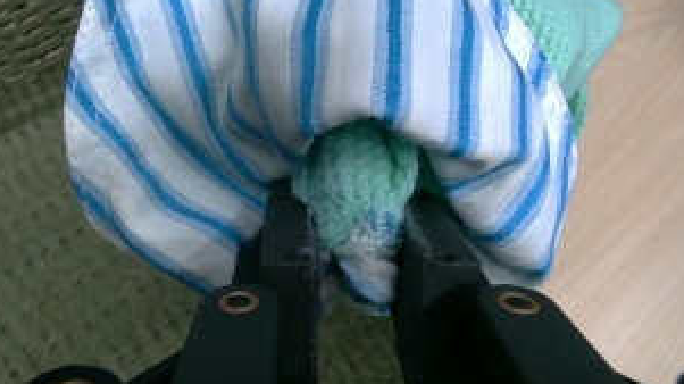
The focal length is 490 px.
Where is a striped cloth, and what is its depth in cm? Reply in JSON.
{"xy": [273, 30], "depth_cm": 7.7}
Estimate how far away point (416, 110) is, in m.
0.07
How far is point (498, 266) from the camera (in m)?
0.10
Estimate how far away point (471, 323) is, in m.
0.07
